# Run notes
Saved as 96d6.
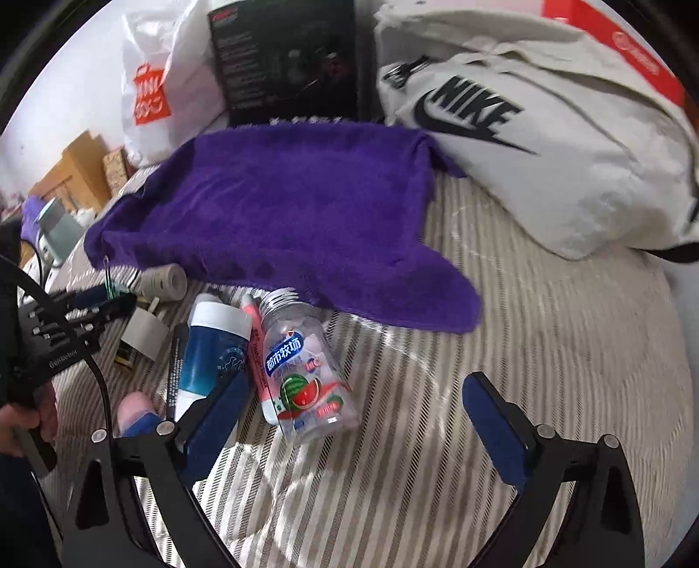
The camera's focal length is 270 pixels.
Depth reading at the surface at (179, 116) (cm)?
26.8 centimeters
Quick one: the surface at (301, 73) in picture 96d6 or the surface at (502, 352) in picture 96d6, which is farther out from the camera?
the surface at (301, 73) in picture 96d6
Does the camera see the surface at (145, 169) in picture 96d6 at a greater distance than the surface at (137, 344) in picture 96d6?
yes
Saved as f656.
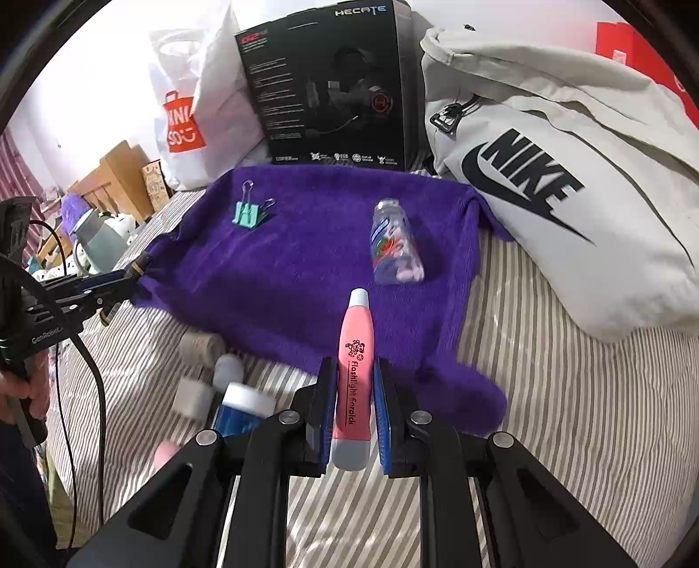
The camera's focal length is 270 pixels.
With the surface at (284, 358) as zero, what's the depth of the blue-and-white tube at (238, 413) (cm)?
-3.0 centimeters
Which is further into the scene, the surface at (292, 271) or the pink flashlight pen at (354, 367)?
the surface at (292, 271)
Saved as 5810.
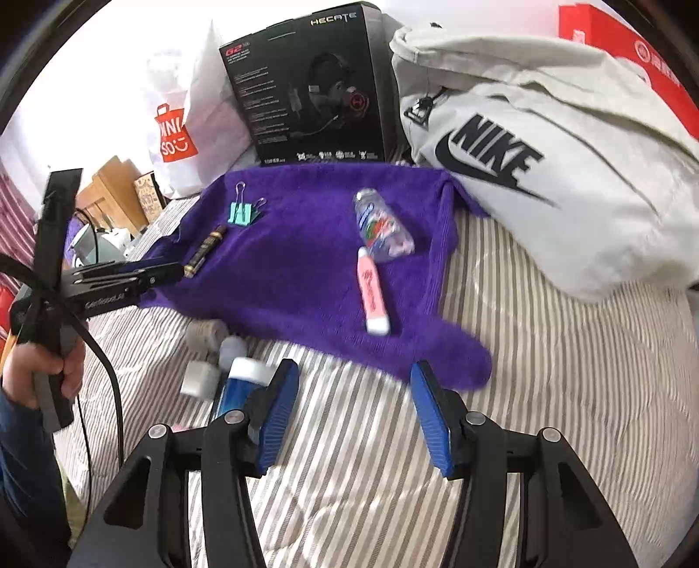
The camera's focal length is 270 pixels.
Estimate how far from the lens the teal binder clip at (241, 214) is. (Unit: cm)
30.4 centimeters
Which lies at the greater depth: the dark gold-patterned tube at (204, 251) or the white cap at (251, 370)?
the dark gold-patterned tube
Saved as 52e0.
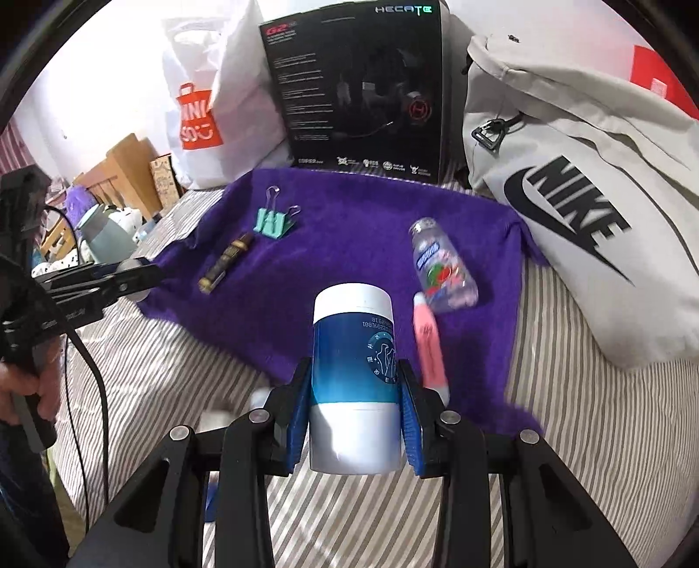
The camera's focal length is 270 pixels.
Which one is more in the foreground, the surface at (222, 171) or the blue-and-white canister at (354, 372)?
the blue-and-white canister at (354, 372)
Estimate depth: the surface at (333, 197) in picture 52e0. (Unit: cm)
28.7 centimeters
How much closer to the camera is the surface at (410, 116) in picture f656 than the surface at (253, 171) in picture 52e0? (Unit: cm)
5.3 centimeters
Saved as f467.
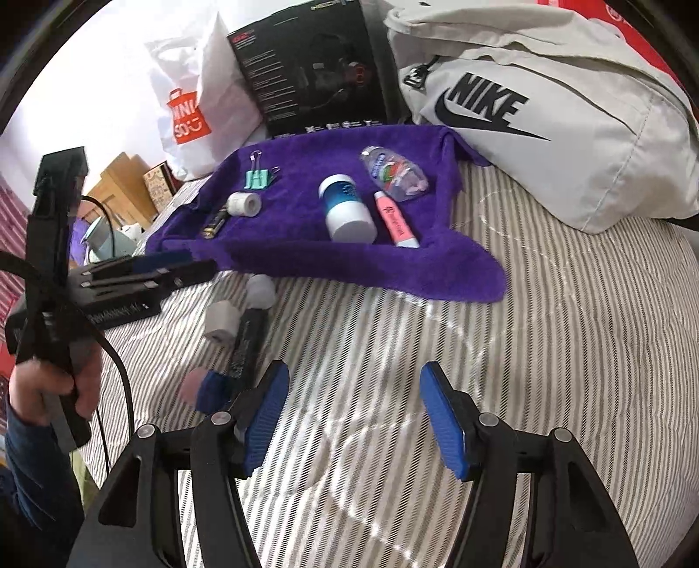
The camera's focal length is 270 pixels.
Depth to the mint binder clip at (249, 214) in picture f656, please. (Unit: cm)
28.3 centimeters
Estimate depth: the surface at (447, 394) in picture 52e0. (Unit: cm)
15.5 centimeters
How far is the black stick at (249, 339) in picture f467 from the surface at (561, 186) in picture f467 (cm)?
29.3 centimeters
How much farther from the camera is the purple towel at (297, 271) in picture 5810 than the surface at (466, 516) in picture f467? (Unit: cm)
20.6 centimeters
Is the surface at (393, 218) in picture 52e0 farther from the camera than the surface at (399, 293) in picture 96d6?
yes
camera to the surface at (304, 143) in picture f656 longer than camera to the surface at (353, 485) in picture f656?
yes
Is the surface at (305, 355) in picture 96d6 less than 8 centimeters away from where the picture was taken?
no
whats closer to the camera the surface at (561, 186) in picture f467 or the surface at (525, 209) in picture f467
the surface at (561, 186) in picture f467
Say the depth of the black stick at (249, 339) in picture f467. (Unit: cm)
19.6 centimeters
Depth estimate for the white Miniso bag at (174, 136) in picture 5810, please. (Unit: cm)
27.9 centimeters
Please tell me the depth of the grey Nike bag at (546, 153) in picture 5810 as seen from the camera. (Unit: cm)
14.1 centimeters
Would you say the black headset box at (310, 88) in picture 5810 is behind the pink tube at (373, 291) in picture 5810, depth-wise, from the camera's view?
yes
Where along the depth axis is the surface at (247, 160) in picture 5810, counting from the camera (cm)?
38.1 centimeters
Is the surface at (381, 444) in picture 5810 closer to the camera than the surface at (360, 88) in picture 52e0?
yes
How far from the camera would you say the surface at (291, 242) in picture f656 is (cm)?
26.3 centimeters
